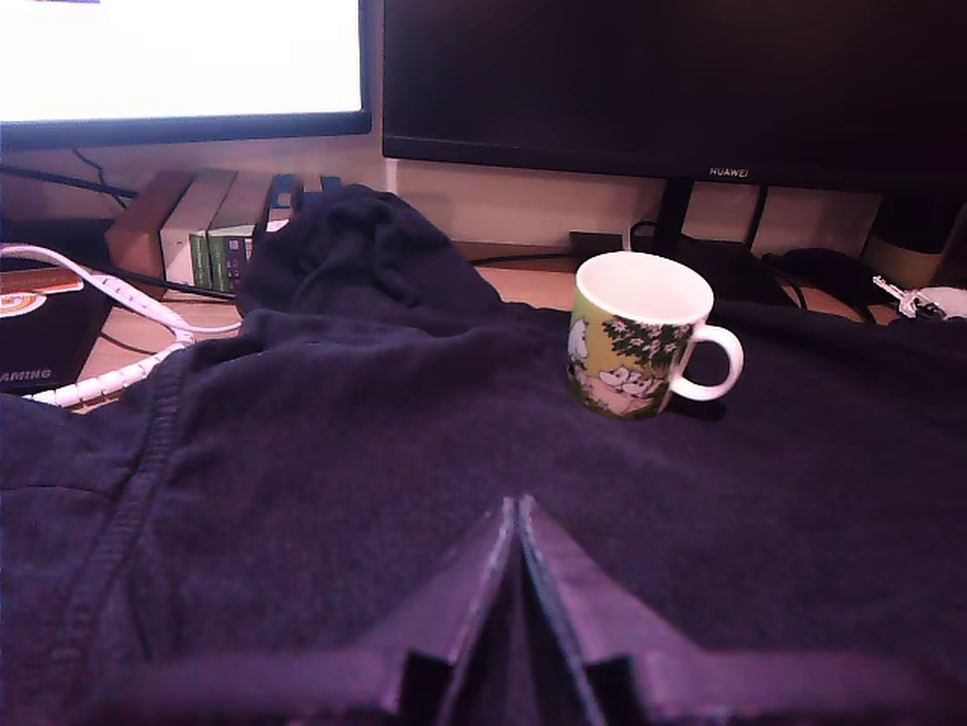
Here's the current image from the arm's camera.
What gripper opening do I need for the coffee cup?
95 millimetres
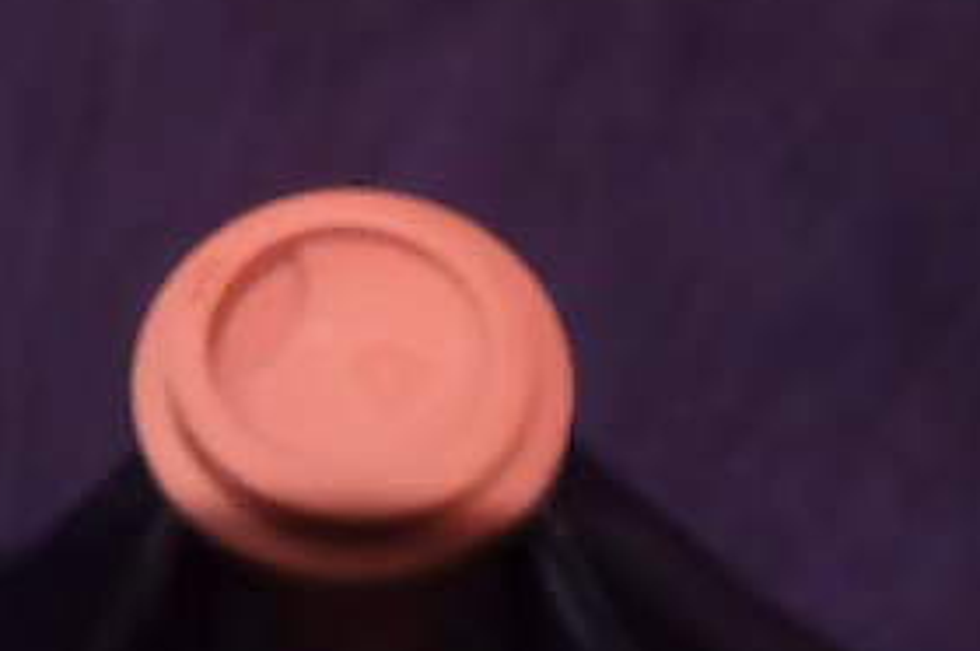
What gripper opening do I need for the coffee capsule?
27 millimetres
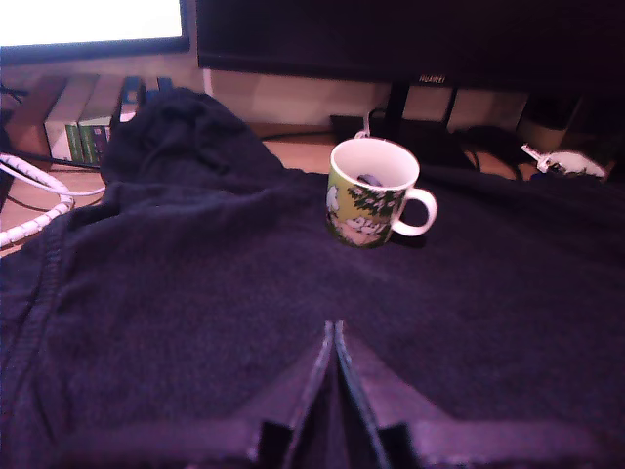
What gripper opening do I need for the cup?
112 millimetres
